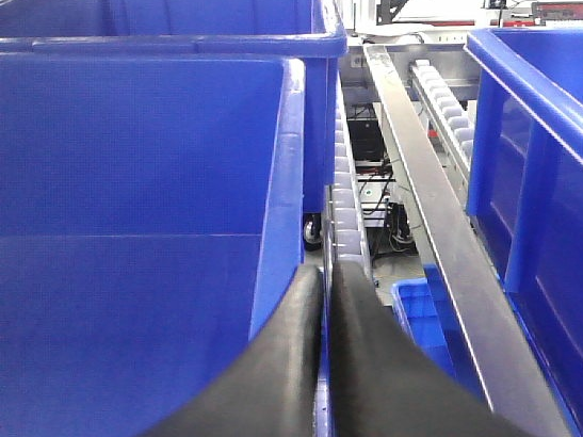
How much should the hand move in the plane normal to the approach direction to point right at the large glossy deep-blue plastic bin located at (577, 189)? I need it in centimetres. right: 14.7 cm and down: 5.3 cm
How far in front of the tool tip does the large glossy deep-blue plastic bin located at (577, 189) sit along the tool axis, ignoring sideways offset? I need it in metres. approximately 0.177 m
